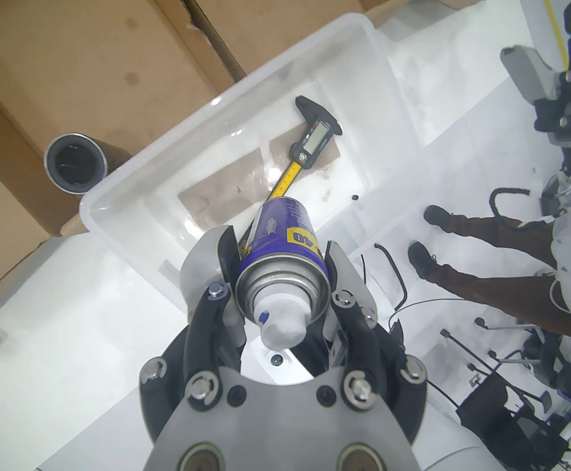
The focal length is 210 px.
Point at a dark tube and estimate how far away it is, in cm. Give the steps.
Location: (76, 163)
Edge pixels: (51, 180), (101, 141)
Size in the image = √((101 − 51)² + (180 − 141)²) = 63 px
True size ≈ 5.3 cm
Depth = focal length × true size / size in the image = 210 × 5.3 / 63 = 17.7 cm
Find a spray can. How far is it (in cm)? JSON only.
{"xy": [278, 231], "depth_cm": 11.3}
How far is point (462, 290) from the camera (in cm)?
98.5
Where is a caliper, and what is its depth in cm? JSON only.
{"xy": [312, 133], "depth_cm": 26.3}
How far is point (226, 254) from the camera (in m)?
0.109
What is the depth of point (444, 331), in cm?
144.7
